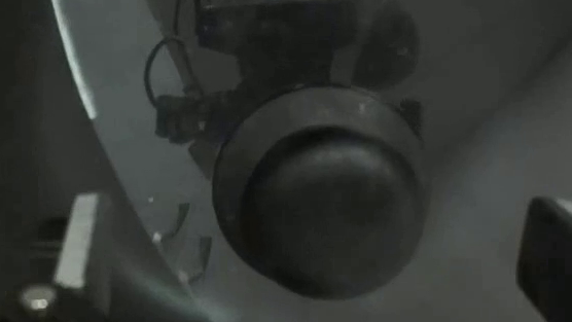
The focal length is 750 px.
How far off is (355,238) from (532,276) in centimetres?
5.3

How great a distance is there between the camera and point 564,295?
0.155 m

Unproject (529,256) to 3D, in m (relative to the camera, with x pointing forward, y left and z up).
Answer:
(0.168, -0.050, -0.020)

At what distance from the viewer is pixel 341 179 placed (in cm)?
20.6

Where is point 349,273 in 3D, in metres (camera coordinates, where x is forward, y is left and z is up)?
(0.212, -0.017, -0.031)

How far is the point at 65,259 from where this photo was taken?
125 mm

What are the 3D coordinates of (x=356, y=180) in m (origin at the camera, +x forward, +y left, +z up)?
(0.206, -0.018, -0.005)

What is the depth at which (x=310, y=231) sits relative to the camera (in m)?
0.210

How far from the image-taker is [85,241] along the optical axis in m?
0.131

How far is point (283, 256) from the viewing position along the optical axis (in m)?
0.213

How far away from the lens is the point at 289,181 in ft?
0.681

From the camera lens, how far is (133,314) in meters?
0.302

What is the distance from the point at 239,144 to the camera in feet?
0.720
